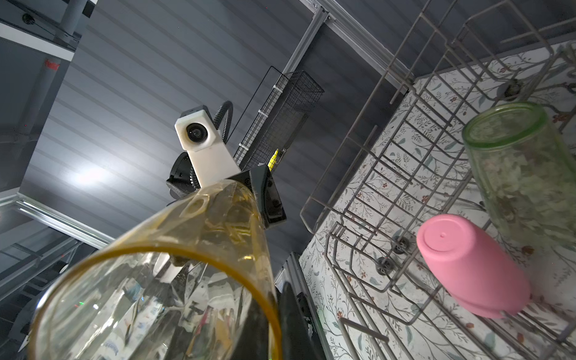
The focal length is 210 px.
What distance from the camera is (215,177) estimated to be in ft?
0.758

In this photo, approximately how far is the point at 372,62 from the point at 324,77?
0.178 m

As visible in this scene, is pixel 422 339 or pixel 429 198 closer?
pixel 422 339

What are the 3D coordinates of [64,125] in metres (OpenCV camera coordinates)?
(-0.704, -0.160, 0.601)

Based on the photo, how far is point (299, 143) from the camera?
29.78 inches

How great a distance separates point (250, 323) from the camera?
0.226 feet

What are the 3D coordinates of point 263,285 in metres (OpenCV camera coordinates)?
(-0.009, 0.034, 0.071)

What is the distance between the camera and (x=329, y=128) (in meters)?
0.766

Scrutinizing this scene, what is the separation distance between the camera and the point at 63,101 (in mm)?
586

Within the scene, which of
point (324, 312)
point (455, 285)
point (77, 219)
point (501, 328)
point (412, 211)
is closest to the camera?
point (455, 285)

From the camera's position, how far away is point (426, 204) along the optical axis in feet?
1.384

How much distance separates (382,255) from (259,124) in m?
0.503

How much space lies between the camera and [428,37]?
581 mm

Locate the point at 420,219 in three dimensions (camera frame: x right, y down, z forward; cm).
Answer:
(27.1, 7.6, 45.0)

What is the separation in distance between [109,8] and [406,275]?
3.224 feet

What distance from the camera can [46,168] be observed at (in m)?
0.617

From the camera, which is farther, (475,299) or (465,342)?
(465,342)

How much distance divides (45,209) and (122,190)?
0.246 meters

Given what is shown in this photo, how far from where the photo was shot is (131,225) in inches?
27.73

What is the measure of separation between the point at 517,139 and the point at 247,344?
0.278m

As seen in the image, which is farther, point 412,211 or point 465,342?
point 412,211

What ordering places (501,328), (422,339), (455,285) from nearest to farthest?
1. (455,285)
2. (501,328)
3. (422,339)

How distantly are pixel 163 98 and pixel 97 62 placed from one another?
204mm
